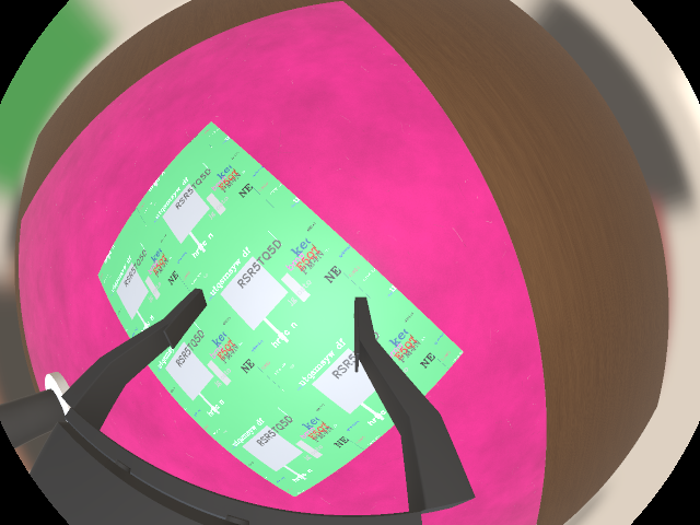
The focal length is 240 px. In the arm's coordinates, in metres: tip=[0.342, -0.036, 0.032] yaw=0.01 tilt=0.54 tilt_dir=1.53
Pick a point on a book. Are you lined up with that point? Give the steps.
Book: pixel (264, 315)
Going straight down, the gripper lands at: (278, 301)
Offset right in the picture ≈ -0.008 m
Offset up in the picture ≈ -0.009 m
Picture right, in the arm's axes = (cos(yaw), sin(yaw)) = (cos(0.01), sin(0.01)) = (1.000, 0.010)
Picture up, in the arm's axes = (-sin(yaw), cos(yaw)) = (-0.010, 1.000)
Move = offset right · picture right + offset up · picture up = -0.008 · (1.000, 0.010) + (-0.009) · (-0.010, 1.000) = (-0.008, -0.009) m
New position = tip + move = (0.342, -0.036) + (-0.008, -0.009) = (0.334, -0.045) m
Length of the move = √((-0.008)² + (-0.009)²) = 0.012 m
Lined up (within 0.02 m)? 0.012 < 0.02, so yes
